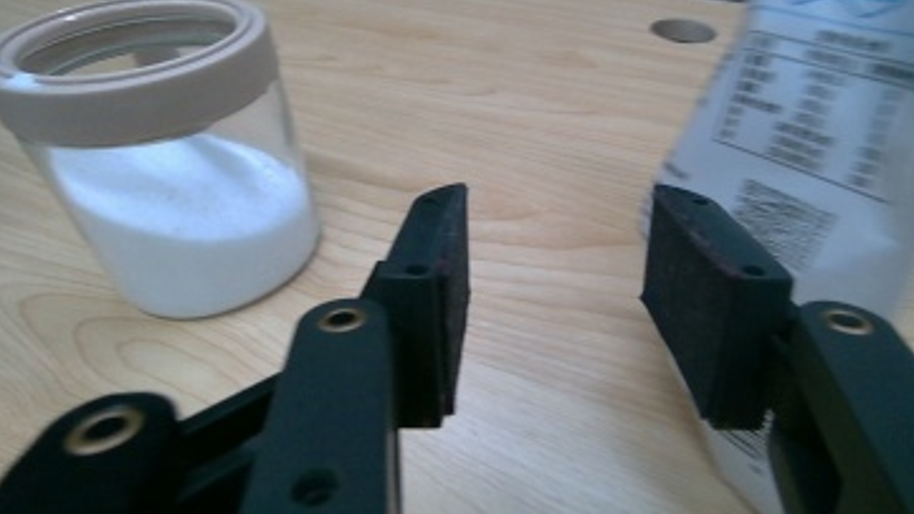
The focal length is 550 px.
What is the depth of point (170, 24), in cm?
19.4
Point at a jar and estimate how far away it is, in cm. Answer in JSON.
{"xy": [132, 84], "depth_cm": 14.2}
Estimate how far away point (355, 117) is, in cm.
30.8
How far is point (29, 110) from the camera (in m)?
0.141
